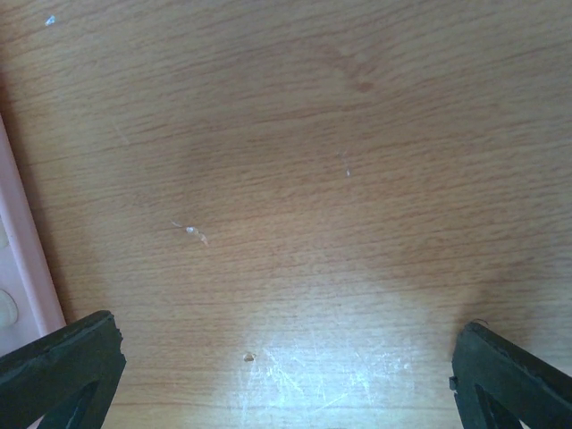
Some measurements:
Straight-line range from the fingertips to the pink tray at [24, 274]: 10 centimetres.
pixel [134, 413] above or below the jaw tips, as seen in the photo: Below.
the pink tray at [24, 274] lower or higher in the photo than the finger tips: Higher.
